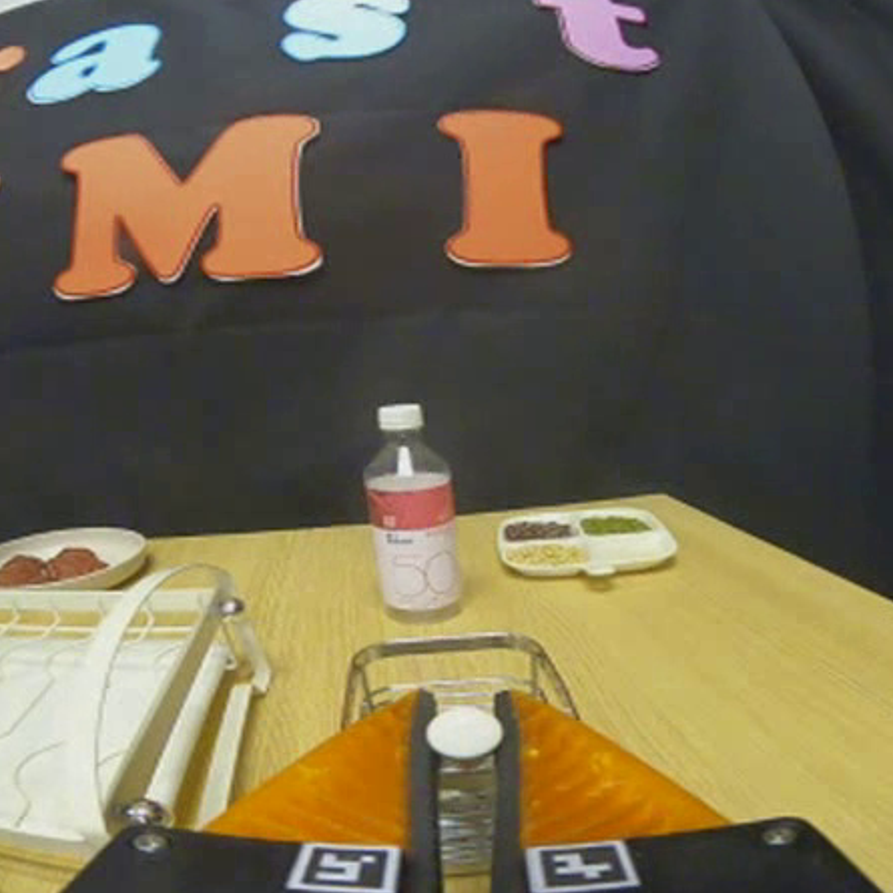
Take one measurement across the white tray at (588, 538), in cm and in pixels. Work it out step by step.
Real size ≈ 16.0 cm
Opposite edges: (497, 552), (672, 535)
Size in the image = √((672 - 497)² + (552 - 535)²) = 176 px
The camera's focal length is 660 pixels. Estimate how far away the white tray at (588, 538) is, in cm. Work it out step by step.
Depth = focal length × real size / size in the image = 660 × 16.0 / 176 = 60.0 cm
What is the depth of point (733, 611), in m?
0.413
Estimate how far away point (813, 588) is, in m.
0.429
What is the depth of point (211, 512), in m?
0.749
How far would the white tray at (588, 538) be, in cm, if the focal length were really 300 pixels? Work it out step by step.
Depth = focal length × real size / size in the image = 300 × 16.0 / 176 = 27.3 cm
